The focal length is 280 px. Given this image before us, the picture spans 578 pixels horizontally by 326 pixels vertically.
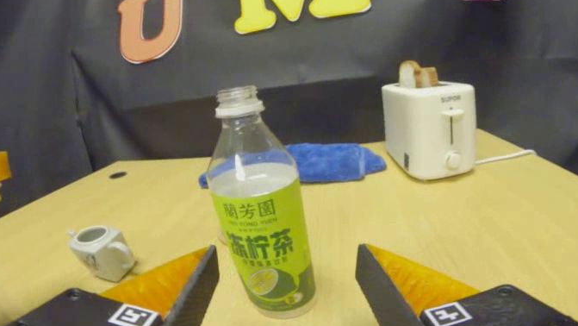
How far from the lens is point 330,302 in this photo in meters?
0.213

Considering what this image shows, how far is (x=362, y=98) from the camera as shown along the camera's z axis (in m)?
0.610

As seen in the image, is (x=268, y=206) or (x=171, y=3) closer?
(x=268, y=206)

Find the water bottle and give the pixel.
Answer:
[258,208]

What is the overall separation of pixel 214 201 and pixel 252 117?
0.223 feet

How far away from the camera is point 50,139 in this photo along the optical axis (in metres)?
0.829

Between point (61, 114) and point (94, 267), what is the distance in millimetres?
1030

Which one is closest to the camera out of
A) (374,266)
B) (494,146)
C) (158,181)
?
(374,266)

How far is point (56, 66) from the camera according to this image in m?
0.794

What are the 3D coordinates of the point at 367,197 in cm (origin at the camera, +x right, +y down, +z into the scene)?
(11.9, 6.1, 41.0)

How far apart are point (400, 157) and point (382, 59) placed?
0.863 ft

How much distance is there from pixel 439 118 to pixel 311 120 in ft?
1.157

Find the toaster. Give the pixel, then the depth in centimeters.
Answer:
(429, 128), 37.7 centimeters

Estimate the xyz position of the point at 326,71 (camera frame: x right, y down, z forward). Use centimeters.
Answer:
(8.7, -24.0, 60.8)

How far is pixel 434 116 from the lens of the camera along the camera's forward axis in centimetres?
36.6

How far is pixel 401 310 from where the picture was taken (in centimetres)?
8.3

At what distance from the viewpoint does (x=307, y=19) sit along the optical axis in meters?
0.578

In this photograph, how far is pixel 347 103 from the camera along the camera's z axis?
62.6 centimetres

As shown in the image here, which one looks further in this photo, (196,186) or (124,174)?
(124,174)
